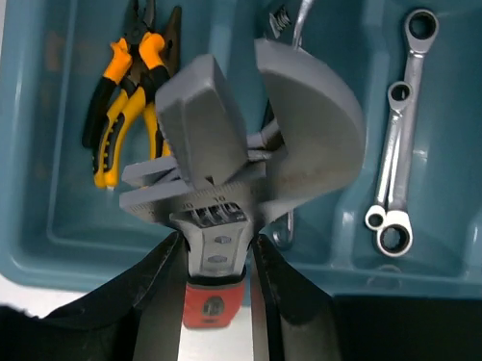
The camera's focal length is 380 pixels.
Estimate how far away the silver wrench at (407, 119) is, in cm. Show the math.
Actual size: about 22.8 cm
Opposite edges: (392, 256), (421, 9)
Size in the image = sqrt((421 - 392)^2 + (256 - 9)^2) = 249 px
Distance from the camera = focal length * actual size / size in the image = 380 * 22.8 / 249 = 34.8 cm
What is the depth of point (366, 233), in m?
0.35
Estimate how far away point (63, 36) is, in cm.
27.1
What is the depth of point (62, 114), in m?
0.28
